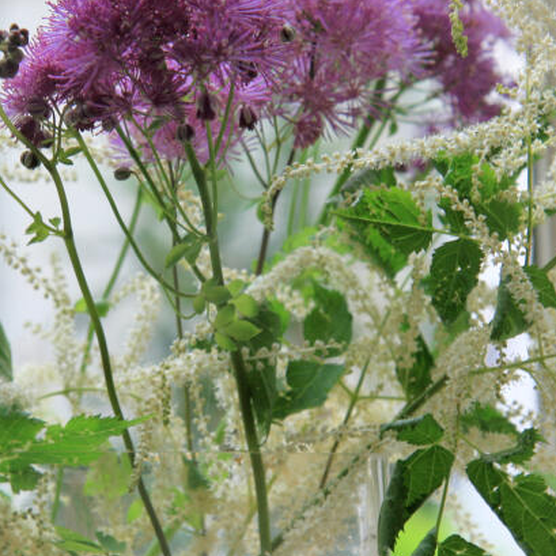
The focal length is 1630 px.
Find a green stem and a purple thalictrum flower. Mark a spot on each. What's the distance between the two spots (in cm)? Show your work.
Green stem: at (103, 340), depth ≈ 51.5 cm
Purple thalictrum flower: at (157, 46), depth ≈ 47.9 cm
Difference across the image ≈ 8.9 cm
Depth difference = 51.5 - 47.9 = 3.6 cm
Total distance = sqrt(difference across the image^2 + depth difference^2) = sqrt(8.9^2 + 3.6^2) = 9.6 cm
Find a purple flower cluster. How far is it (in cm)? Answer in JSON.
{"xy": [250, 40], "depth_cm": 48.4}
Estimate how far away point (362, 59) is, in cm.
53.2
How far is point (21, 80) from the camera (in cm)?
49.4
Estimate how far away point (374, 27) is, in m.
0.53
